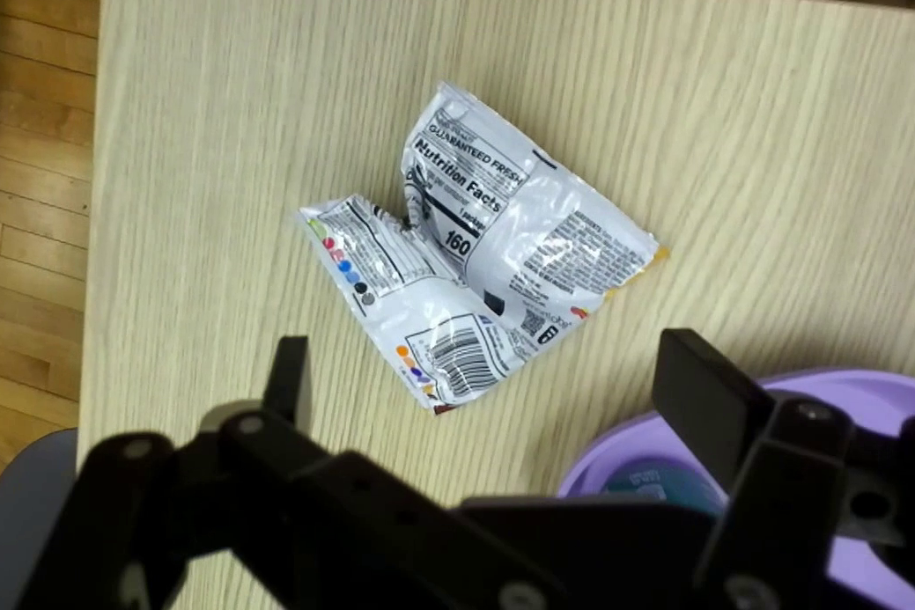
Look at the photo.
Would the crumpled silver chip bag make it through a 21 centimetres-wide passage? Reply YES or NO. YES
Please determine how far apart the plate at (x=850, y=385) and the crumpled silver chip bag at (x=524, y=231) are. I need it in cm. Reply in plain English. Straight-line distance, the plate to the crumpled silver chip bag: 15.6 centimetres.
